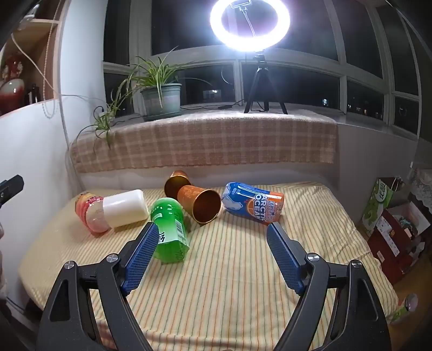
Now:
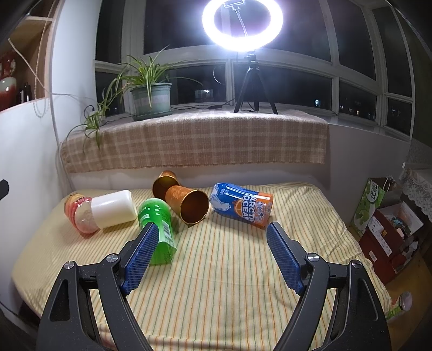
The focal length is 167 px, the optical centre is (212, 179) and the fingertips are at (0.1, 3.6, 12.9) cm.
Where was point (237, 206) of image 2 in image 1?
[248, 205]
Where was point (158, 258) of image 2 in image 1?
[169, 256]
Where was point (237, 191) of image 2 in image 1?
[248, 190]
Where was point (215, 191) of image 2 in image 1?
[227, 190]
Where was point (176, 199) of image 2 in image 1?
[189, 198]
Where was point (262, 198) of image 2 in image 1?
[273, 197]
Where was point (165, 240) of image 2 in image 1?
[178, 238]
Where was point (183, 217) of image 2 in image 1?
[195, 216]
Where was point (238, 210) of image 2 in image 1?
[250, 209]
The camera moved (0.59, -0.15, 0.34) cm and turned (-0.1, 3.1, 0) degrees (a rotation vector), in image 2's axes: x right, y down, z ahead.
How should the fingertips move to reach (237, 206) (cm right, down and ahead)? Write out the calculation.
Match in image 1: (248, 205)
Lens distortion: small
Corrected for the turn = (248, 205) rotated by (0.1, -3.1, 0) degrees = (239, 204)
Disparity in x = 239 - 237 = 2 px, too small to triangulate
Depth by eye ≈ 30.9 cm
Right of the camera = (x - centre x) * depth / focal length = (237 - 212) * 30.9 / 167 = 4.6 cm
Down from the camera = (y - centre y) * depth / focal length = (206 - 179) * 30.9 / 167 = 5.0 cm
Offset = (right, down, depth) - fingertips = (4.6, 5.0, 30.9) - (0.1, 3.6, 12.9) = (4.5, 1.4, 18.0) cm
Between the fingers? no
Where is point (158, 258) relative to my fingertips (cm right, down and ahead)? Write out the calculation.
Match in image 1: (169, 256)
Lens distortion: too large to triangulate
Depth by eye ≈ 23.3 cm
Right of the camera ≈ -8.7 cm
Down from the camera ≈ 12.4 cm
Offset = (right, down, depth) - fingertips = (-8.7, 12.4, 23.3) - (0.1, 3.6, 12.9) = (-8.8, 8.8, 10.4) cm
Between the fingers? no
